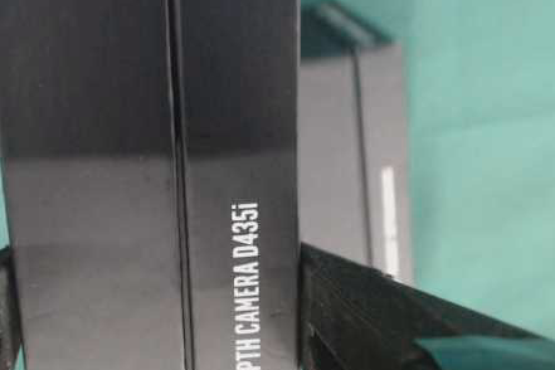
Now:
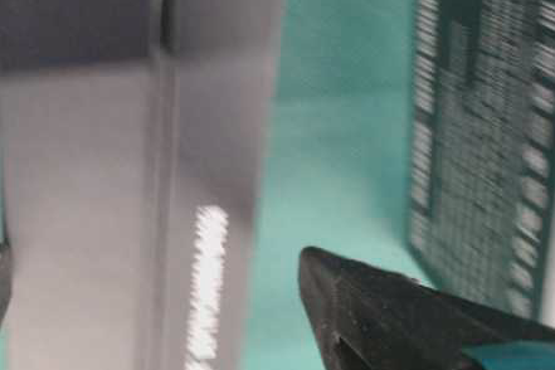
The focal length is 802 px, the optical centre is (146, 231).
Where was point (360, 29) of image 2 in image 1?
hidden
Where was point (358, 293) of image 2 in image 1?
on the gripper
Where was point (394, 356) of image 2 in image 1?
on the gripper
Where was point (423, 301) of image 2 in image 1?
on the gripper
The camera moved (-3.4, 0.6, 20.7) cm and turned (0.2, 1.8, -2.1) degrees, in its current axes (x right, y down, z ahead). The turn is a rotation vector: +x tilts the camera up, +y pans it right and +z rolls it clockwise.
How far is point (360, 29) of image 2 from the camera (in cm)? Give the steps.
Same point in image 1: hidden, so can't triangulate
Depth ≈ 24.7 cm
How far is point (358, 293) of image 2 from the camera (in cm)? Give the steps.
Same point in image 1: it moves with the camera, so can't triangulate
Depth ≈ 12.8 cm
